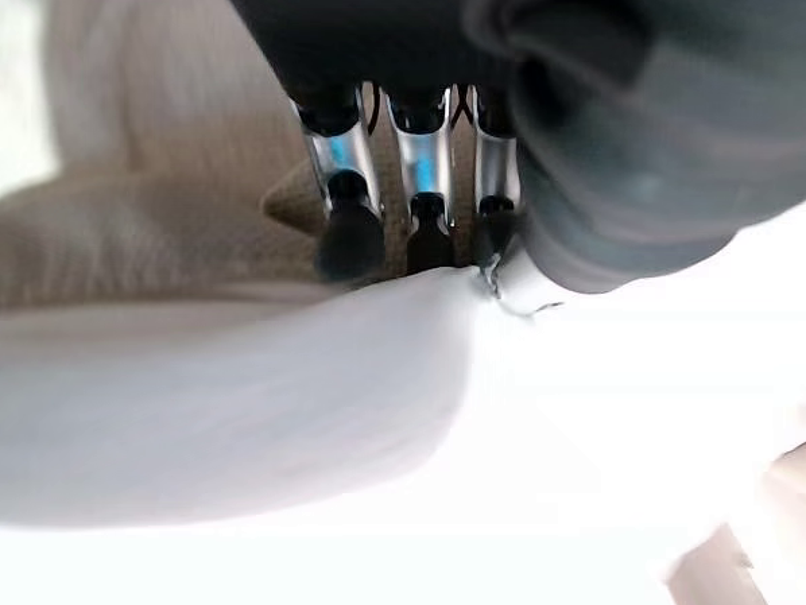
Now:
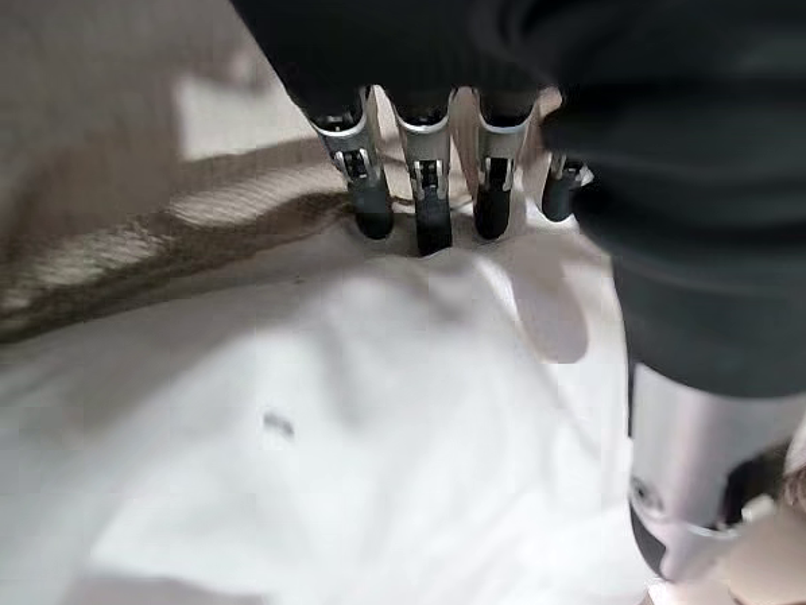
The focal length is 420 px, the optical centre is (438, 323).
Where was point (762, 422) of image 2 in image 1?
moved
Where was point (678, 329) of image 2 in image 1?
on the gripper
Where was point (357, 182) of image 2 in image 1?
moved
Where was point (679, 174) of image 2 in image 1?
on the gripper
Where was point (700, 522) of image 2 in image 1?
moved
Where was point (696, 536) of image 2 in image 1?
moved
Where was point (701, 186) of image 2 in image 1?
on the gripper
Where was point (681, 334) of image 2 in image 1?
on the gripper
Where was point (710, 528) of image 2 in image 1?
moved
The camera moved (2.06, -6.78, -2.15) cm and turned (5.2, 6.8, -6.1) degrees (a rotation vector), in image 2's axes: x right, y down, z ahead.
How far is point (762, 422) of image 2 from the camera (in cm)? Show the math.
In image 1: it moved, so can't triangulate
Depth by eye ≈ 7.0 cm
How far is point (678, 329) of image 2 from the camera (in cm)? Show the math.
In image 1: it moves with the camera, so can't triangulate
Depth by eye ≈ 6.7 cm
